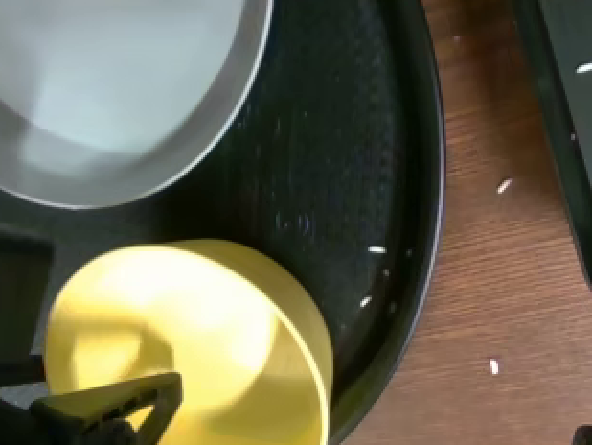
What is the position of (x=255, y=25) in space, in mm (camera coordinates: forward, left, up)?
(224, 14, 70)

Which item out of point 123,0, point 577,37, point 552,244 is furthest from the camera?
point 123,0

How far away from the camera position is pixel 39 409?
0.206m

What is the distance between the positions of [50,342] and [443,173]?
0.167 m

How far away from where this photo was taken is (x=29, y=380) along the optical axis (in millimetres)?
254

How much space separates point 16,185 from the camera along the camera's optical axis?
10.73 inches

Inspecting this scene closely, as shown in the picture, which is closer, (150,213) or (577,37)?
(577,37)

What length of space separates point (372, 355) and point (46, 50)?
0.185 metres

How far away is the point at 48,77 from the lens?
27.2cm

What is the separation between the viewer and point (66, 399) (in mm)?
220

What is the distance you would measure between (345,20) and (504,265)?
109 mm

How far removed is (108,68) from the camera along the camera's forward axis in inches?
10.28

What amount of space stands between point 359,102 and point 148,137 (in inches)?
3.59

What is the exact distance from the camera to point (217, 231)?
0.879 feet

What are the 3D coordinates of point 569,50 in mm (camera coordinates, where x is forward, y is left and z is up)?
(201, -92, 57)

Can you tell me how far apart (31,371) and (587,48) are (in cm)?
23.9

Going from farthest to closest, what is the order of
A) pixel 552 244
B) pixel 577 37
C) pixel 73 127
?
pixel 73 127
pixel 552 244
pixel 577 37

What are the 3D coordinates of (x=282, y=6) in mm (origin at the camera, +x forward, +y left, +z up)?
(230, 4, 79)

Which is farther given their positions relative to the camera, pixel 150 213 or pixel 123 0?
pixel 150 213

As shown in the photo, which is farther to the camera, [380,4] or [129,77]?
[129,77]

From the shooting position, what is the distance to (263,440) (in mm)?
274

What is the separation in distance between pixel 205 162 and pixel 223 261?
0.052 metres

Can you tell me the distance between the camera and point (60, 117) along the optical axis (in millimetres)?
276
